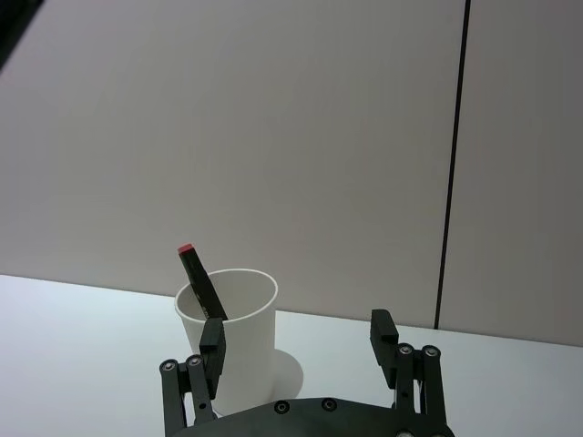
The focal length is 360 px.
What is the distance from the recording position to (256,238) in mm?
451

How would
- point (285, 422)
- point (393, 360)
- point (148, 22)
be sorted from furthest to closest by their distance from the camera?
point (148, 22), point (393, 360), point (285, 422)

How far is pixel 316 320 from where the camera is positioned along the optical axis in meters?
0.457

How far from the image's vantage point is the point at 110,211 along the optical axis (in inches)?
19.63

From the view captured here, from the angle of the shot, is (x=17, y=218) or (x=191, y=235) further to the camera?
(x=17, y=218)

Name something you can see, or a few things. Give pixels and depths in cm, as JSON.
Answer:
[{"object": "pen holder", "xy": [239, 340], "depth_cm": 28.5}]

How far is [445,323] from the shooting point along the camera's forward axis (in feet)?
1.381

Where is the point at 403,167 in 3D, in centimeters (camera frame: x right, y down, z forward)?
(11.6, -5.2, 36.7)

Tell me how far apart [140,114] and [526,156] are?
41.5 cm

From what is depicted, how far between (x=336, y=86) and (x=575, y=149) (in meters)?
0.222

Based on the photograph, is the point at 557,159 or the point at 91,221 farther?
the point at 91,221

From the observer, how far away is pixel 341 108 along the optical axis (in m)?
0.361

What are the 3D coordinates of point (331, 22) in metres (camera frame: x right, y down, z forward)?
(0.039, -0.184, 0.333)

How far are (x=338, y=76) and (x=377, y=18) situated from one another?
6.0 centimetres

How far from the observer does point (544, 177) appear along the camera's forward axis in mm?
333

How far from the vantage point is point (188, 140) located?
1.388 feet

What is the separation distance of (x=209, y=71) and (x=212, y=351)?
12.70 inches

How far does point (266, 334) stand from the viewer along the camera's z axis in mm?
301
